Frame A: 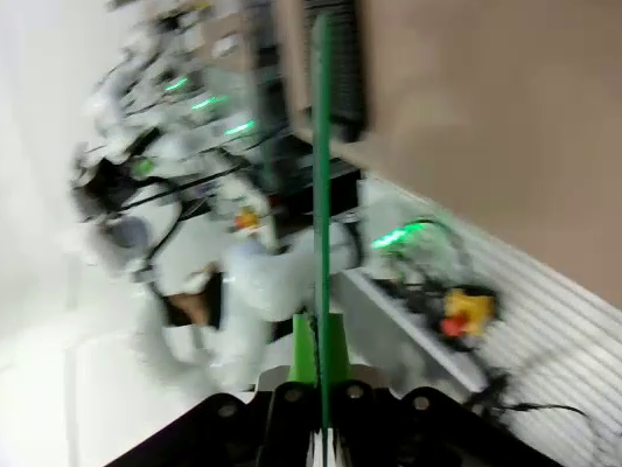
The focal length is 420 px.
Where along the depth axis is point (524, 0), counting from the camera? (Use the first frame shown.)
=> approximately 329 mm
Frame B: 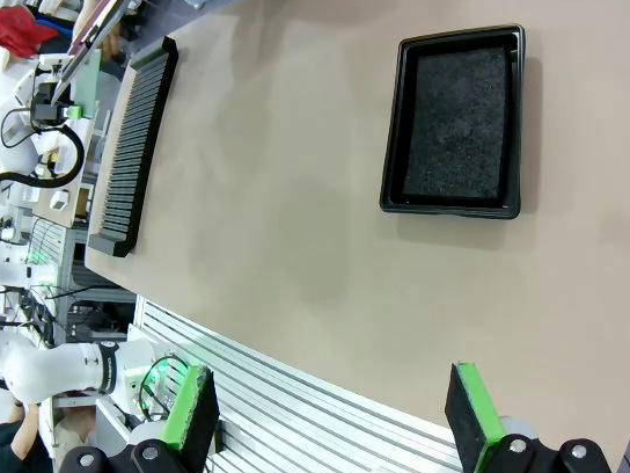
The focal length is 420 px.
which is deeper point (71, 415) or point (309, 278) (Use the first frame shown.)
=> point (71, 415)
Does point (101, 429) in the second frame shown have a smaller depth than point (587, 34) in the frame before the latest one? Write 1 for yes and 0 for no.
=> 0
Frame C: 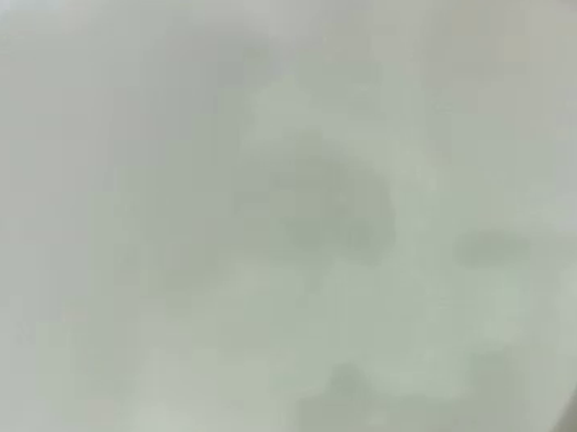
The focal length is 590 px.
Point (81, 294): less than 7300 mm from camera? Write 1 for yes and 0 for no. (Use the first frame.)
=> 1
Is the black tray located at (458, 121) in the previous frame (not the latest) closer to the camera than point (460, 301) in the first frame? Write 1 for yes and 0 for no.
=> 1
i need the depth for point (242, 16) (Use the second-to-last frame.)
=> approximately 684 mm
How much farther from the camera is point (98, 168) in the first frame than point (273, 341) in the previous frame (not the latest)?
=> 185 mm
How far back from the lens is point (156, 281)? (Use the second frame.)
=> approximately 733 mm
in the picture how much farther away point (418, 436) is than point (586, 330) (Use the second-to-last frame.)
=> approximately 229 mm
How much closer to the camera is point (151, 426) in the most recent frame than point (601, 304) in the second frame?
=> 42 mm
